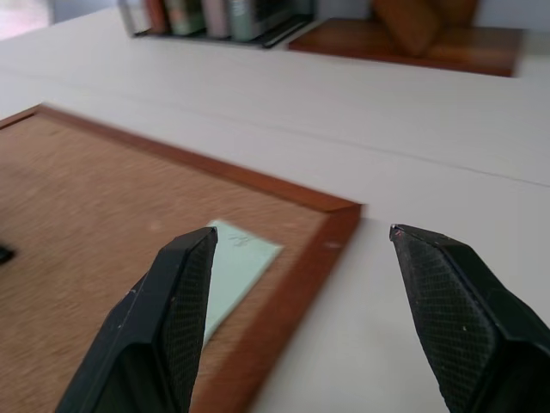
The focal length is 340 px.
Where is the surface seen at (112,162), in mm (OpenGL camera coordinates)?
(-137, 40, -292)

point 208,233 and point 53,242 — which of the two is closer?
point 208,233

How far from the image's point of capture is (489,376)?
0.196 ft

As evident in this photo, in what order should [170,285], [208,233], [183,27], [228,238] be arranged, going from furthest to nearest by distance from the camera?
1. [183,27]
2. [228,238]
3. [208,233]
4. [170,285]

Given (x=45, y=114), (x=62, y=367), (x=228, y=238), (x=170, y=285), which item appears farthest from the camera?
(x=45, y=114)

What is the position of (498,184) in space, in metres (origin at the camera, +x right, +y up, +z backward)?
(0.165, 0.017, -0.242)

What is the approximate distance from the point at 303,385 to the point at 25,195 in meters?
0.256

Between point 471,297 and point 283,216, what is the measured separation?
160 millimetres

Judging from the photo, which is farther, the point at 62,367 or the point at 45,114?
the point at 45,114

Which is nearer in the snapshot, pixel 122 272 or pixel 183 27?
pixel 122 272

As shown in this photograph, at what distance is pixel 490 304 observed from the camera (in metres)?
0.062

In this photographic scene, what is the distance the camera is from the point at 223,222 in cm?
22.1

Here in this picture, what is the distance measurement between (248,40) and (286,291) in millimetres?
467

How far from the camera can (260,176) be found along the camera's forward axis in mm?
253

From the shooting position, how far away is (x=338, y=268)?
19.4 cm

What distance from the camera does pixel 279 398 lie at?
0.143m

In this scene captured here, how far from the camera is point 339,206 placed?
219 millimetres

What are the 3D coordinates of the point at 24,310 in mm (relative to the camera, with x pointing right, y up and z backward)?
(-134, -56, -182)

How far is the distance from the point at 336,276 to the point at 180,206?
0.118m

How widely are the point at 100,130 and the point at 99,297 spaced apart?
0.216 meters

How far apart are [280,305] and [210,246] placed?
0.284 feet

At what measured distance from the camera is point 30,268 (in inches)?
8.07

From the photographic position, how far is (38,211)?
0.814ft
